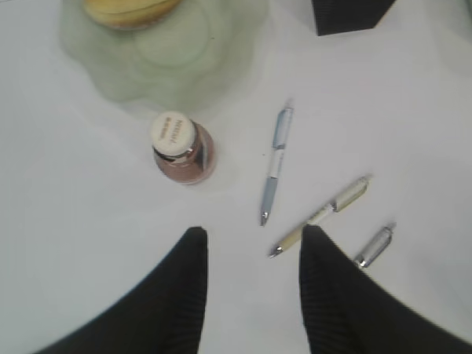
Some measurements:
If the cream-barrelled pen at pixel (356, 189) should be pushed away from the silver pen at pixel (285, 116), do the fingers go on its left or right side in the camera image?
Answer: left
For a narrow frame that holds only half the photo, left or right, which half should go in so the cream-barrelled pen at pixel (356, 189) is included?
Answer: right
